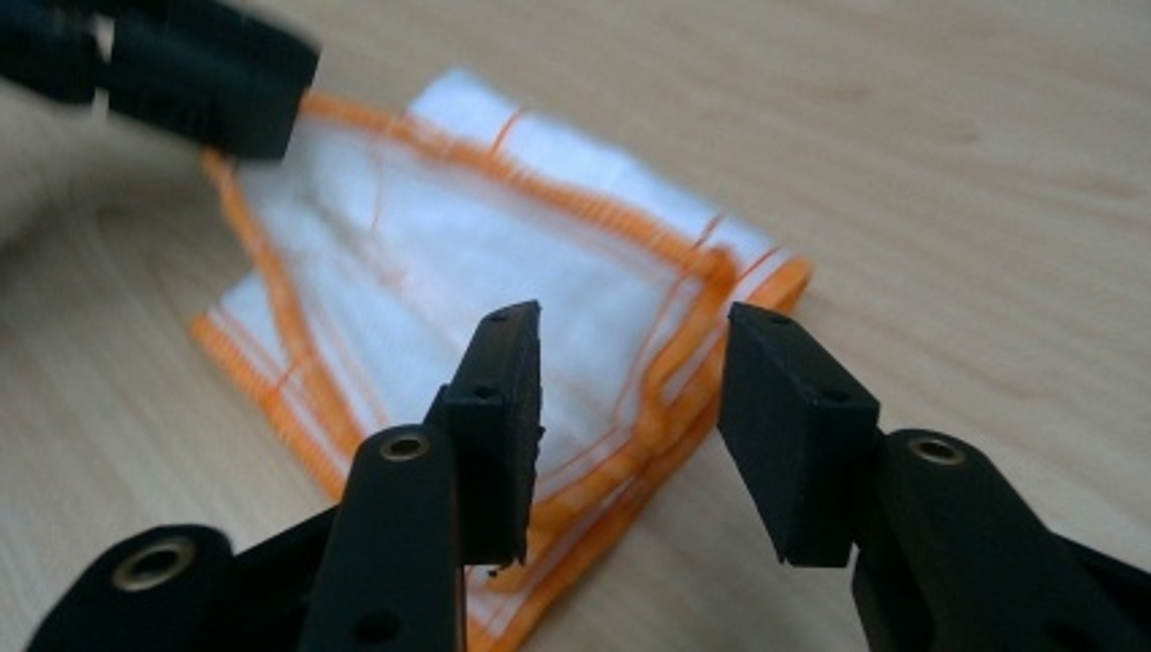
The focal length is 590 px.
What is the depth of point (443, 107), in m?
0.195
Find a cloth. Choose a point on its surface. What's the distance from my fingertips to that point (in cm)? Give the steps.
Where the fingertips would meet: at (620, 371), depth ≈ 11.2 cm
Cloth: at (449, 210), depth ≈ 18.2 cm
Forward = object depth − fingertip depth = 18.2 − 11.2 = 7.0 cm
Right of the fingertips ≈ -4.7 cm
Down from the fingertips ≈ -4.4 cm
Straight-line distance = √(forward² + right² + down²) = √(7.0² + (-4.7)² + (-4.4)²) = 9.5 cm
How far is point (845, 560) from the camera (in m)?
0.079
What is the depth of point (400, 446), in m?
0.073
